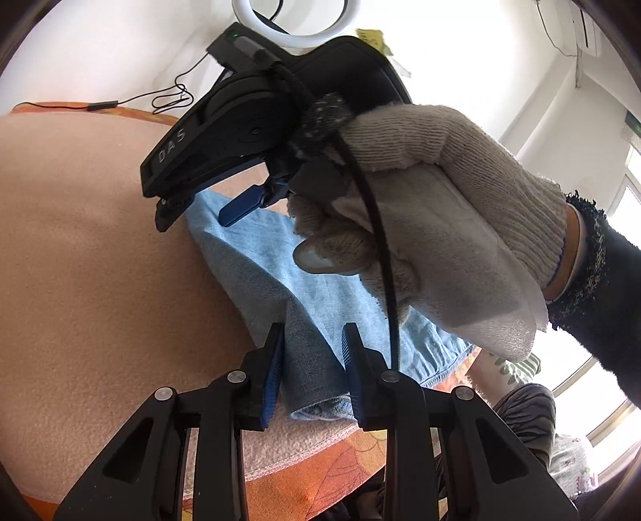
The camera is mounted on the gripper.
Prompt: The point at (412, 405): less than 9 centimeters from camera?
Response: Yes

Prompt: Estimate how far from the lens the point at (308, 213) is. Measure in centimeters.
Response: ~9.3 centimeters

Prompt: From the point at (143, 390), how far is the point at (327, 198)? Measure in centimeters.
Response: ~13.6 centimeters

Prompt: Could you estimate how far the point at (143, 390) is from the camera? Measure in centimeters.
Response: ~9.8 centimeters

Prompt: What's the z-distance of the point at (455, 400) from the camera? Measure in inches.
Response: ~2.4 inches

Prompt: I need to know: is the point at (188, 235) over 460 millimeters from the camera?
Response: No

